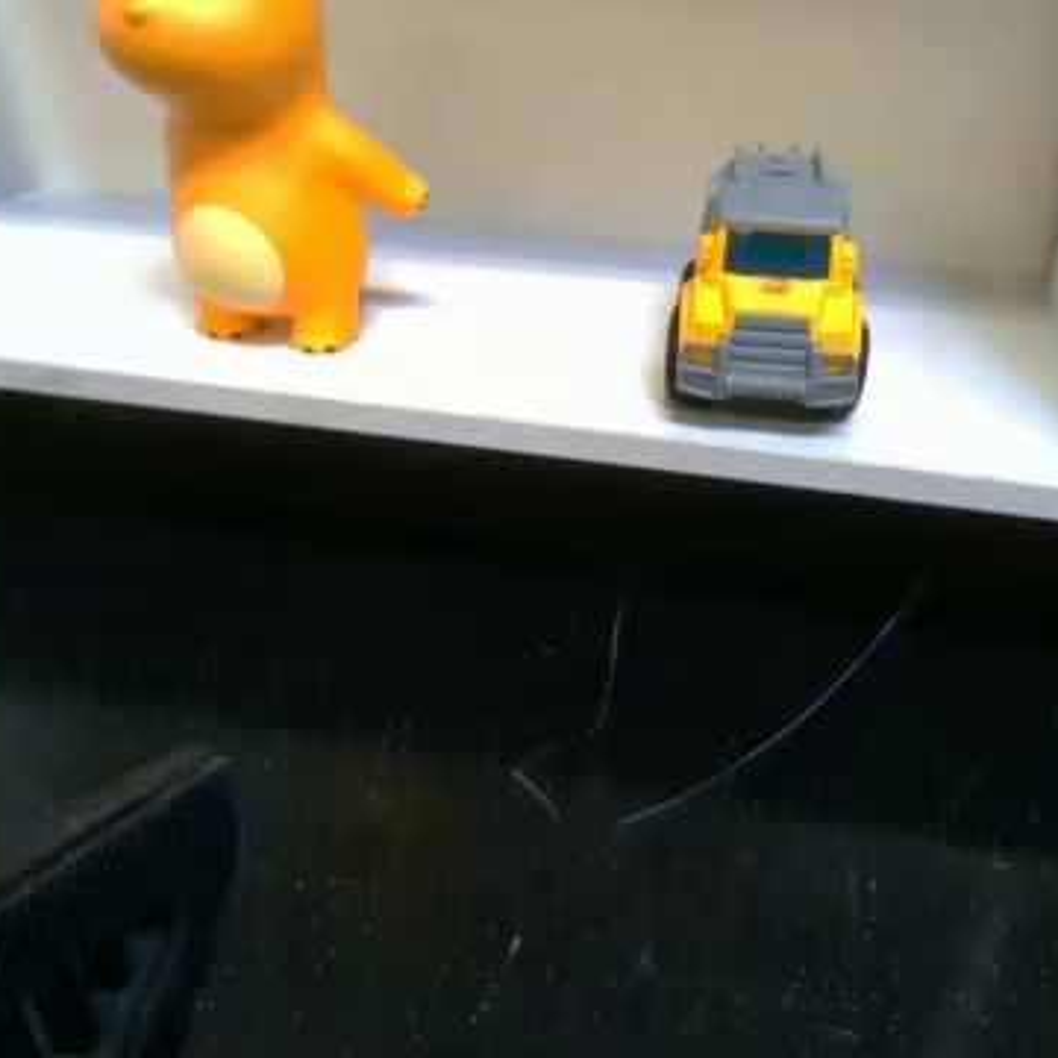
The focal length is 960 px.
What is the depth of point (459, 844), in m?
0.277
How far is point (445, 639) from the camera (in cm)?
35.4
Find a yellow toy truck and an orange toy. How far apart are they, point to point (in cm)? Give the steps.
Yellow toy truck: pixel (771, 342), depth ≈ 28.4 cm
Orange toy: pixel (274, 166), depth ≈ 30.9 cm
Gap in the image plane ≈ 17.0 cm
Depth gap = 30.9 - 28.4 = 2.5 cm
Straight-line distance = sqrt(gap in the image plane^2 + depth gap^2) = sqrt(17.0^2 + 2.5^2) = 17.2 cm
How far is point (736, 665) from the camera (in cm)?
34.8
